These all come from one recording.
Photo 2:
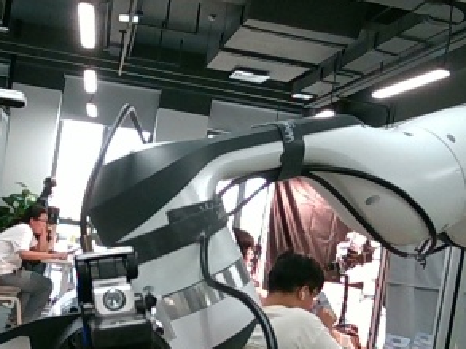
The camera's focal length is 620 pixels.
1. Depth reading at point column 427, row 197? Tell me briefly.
Depth: 50.3 cm.
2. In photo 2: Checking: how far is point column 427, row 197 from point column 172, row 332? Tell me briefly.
Around 24.1 cm.
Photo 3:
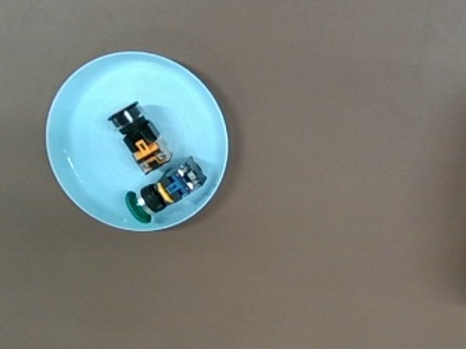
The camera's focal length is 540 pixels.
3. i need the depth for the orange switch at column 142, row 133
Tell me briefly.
Maybe 54.3 cm.
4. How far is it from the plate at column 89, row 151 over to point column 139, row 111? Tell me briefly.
Estimated: 8.4 cm.
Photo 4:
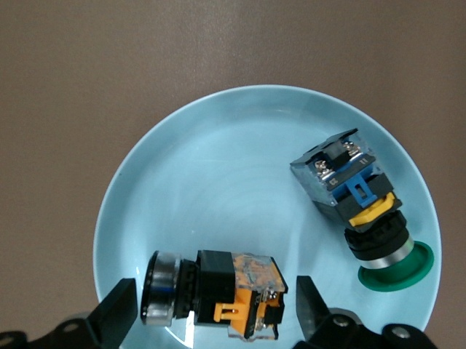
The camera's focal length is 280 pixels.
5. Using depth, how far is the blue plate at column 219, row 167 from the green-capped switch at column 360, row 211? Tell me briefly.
About 7.8 cm.
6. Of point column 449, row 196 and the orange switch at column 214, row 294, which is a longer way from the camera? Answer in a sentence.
My answer is point column 449, row 196.
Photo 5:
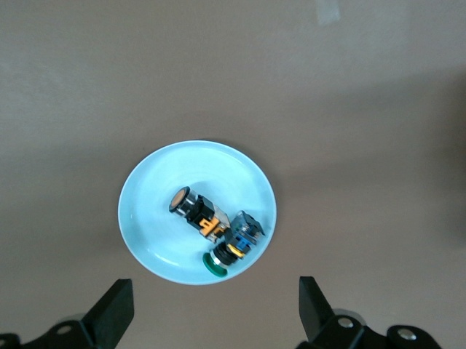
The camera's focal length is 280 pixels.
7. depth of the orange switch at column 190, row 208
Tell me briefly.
Looks like 30.6 cm.
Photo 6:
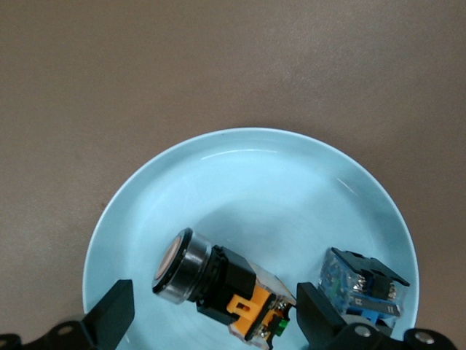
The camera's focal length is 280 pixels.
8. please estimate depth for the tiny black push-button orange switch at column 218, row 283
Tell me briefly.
13.0 cm, roughly.
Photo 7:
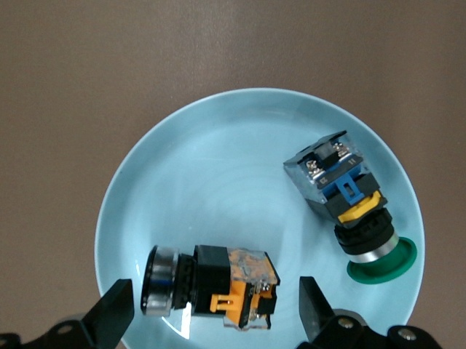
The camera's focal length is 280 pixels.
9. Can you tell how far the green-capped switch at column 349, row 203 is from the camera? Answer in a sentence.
It's about 13.6 cm away.
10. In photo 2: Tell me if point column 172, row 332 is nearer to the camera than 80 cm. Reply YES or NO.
YES
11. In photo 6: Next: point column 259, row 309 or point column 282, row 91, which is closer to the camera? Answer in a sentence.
Pretty sure it's point column 259, row 309.
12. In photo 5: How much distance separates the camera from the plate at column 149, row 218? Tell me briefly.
About 34.8 cm.
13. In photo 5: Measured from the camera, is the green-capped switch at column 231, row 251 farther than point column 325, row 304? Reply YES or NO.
YES
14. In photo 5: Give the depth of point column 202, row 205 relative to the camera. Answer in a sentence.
I'd estimate 31.5 cm.
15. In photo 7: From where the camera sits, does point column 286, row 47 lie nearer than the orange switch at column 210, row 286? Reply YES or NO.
NO
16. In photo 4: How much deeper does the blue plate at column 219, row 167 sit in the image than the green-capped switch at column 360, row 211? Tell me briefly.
by 3.5 cm
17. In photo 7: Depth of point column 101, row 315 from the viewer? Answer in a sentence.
It's 11.6 cm away.
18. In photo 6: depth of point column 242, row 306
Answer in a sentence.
The camera is 13.1 cm from point column 242, row 306.
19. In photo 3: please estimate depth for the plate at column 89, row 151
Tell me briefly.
About 59.2 cm from the camera.
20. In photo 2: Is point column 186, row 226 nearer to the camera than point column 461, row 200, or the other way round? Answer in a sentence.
Point column 186, row 226 is closer to the camera.
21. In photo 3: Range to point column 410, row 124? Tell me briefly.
Close to 54.3 cm.
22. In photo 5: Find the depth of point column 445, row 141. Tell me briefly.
35.7 cm or so.
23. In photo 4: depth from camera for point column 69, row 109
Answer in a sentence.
The camera is 16.6 cm from point column 69, row 109.
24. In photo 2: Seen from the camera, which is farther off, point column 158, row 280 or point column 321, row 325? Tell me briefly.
Point column 321, row 325, by depth.
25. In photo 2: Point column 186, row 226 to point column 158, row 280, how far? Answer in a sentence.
I'd say 4.1 cm.
